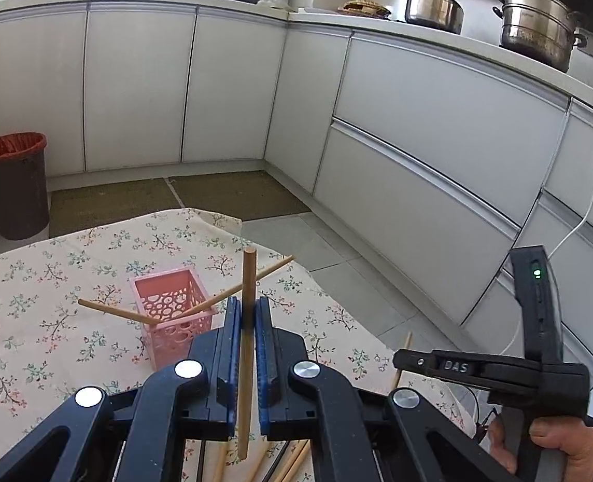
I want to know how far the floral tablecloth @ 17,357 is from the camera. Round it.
0.27 m
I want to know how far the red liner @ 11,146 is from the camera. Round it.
0.71 m
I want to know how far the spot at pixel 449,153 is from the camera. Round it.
0.74 m
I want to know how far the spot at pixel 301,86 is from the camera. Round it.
1.15 m
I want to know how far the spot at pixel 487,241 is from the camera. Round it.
0.70 m
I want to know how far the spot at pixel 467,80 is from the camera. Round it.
0.64 m
